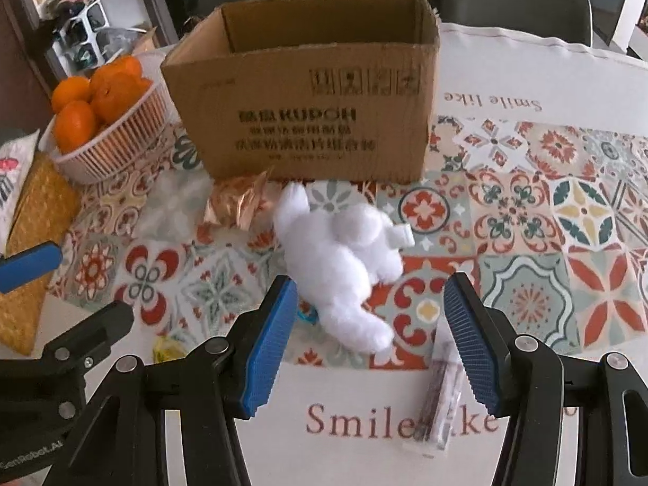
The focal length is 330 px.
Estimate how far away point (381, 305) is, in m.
0.258
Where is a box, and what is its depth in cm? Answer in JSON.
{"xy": [307, 96], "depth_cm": 24.5}
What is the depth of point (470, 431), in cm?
19.1
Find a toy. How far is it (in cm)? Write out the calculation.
Position in the image: (338, 255)
Edge pixels: (322, 328), (349, 205)
Apparent size = √((349 - 322)² + (328 - 205)²) = 126 px
Physical size ≈ 9.2 cm
Depth = focal length · physical size / apparent size = 330 · 9.2 / 126 = 24.1 cm
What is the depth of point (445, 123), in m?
0.387
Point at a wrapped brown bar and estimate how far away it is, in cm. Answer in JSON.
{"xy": [439, 394], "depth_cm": 19.9}
